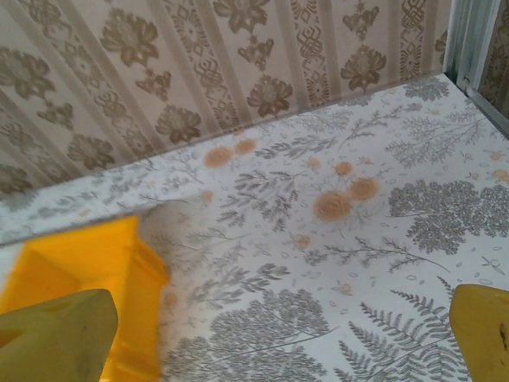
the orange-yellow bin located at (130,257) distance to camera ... 29 centimeters.
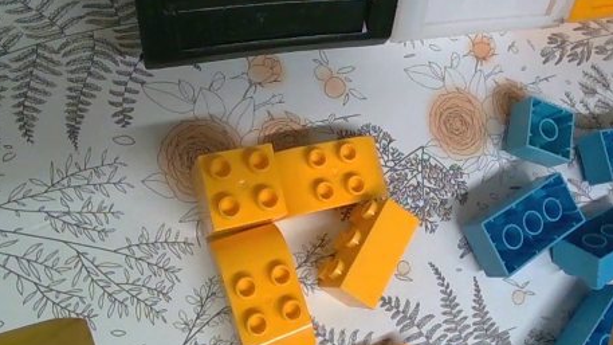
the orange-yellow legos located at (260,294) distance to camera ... 23 centimeters.
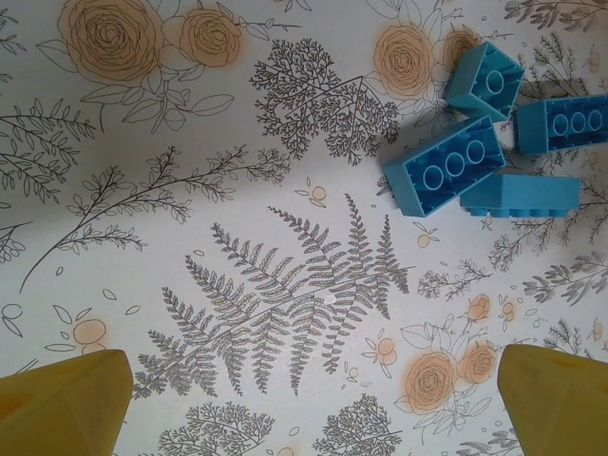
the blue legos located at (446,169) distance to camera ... 20 centimeters.
